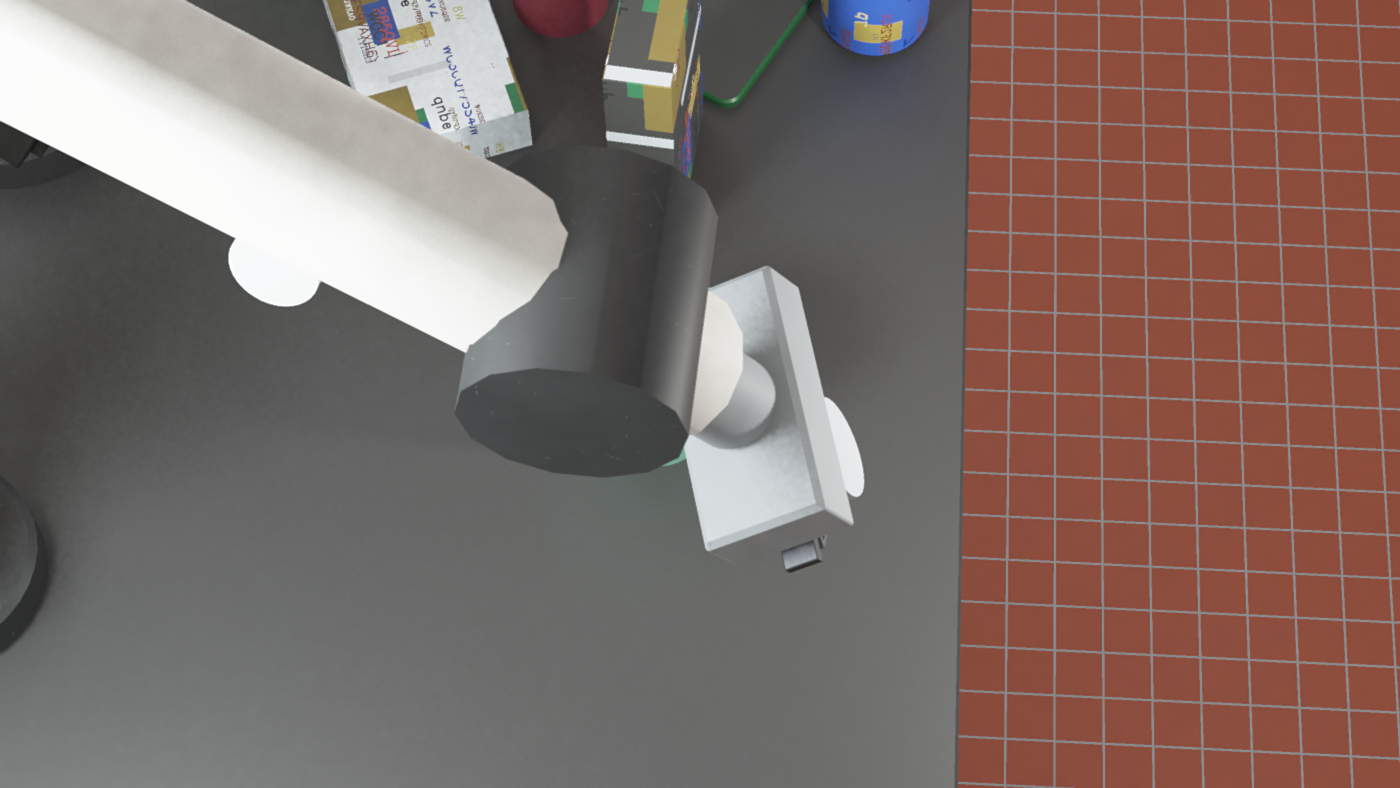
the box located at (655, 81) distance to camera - 5.0 feet.
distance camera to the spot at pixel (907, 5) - 5.5 feet.
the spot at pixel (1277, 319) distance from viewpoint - 8.7 feet.
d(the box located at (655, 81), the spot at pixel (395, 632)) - 1.1 feet.
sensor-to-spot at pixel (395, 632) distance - 5.1 feet.
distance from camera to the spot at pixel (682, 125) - 5.3 feet.
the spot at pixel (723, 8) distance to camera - 5.7 feet.
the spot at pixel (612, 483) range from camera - 5.3 feet.
